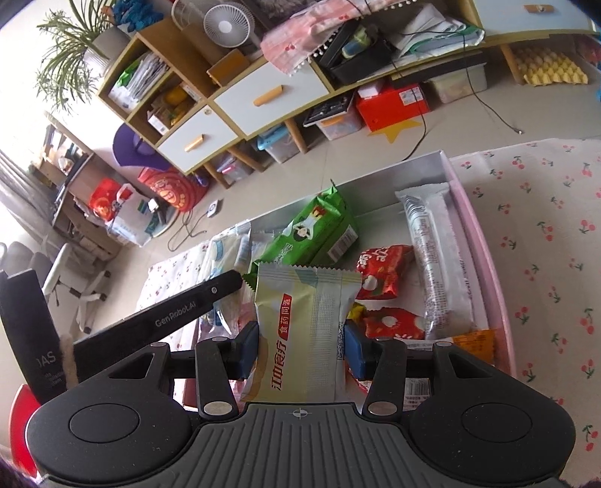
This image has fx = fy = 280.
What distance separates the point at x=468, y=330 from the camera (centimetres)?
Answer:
about 14.6 cm
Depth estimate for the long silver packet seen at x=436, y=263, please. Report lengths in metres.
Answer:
about 0.172 m
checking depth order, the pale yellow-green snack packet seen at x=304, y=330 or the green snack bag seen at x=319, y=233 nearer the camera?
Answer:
the pale yellow-green snack packet
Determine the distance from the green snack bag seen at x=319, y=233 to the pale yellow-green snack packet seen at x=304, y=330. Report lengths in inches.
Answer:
about 4.3 in
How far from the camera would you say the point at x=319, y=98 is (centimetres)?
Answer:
about 80.9 cm
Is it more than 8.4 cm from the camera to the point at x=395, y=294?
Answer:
yes
